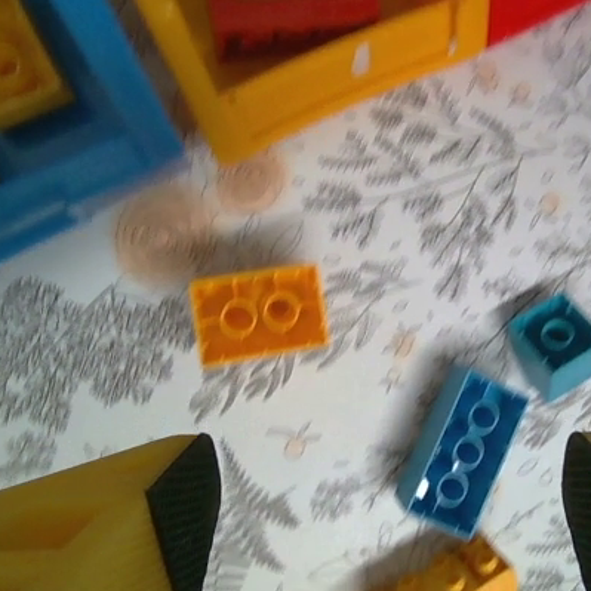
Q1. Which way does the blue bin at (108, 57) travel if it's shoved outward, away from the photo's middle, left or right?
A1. left

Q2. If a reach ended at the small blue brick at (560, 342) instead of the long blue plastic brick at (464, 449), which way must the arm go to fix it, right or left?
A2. left

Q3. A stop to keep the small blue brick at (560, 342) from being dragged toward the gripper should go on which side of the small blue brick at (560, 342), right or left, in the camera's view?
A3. left

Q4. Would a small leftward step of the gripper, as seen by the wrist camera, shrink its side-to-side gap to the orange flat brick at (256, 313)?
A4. yes

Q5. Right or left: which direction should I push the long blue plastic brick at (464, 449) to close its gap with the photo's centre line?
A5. left

